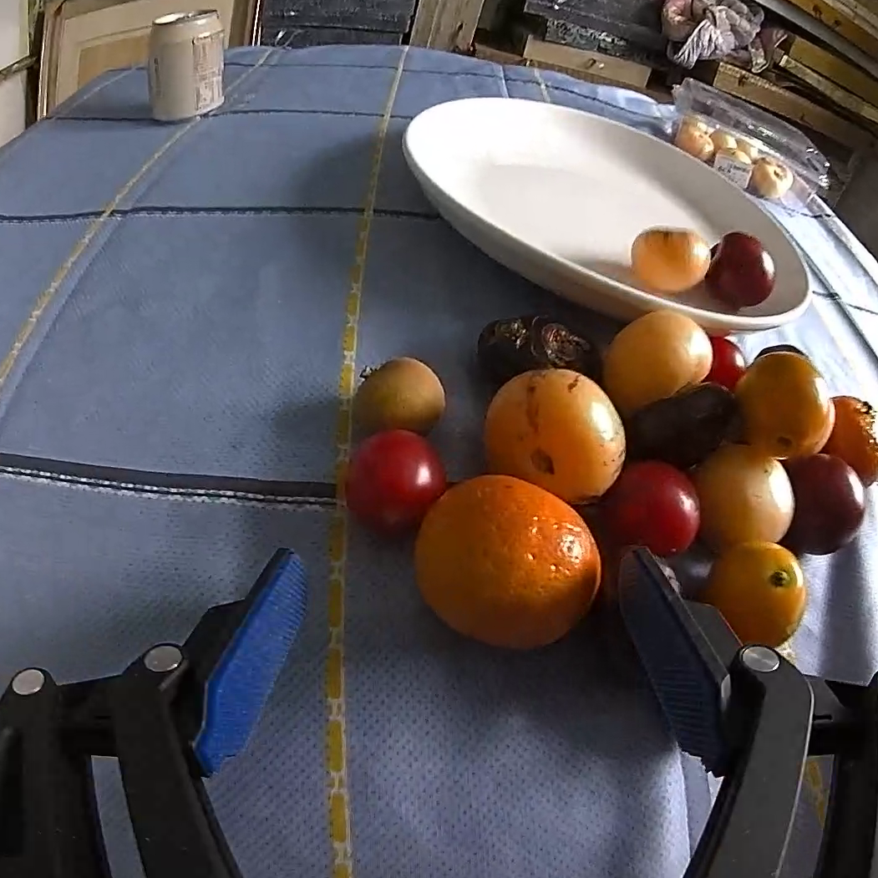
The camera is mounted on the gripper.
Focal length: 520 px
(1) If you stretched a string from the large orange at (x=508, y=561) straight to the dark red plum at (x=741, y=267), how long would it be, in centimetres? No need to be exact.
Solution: 21
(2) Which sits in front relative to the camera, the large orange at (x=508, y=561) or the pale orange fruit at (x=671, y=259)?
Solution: large orange
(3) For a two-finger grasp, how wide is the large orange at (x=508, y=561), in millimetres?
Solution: 46
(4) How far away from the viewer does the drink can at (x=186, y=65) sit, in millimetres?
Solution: 276
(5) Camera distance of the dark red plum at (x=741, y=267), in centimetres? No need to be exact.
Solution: 23
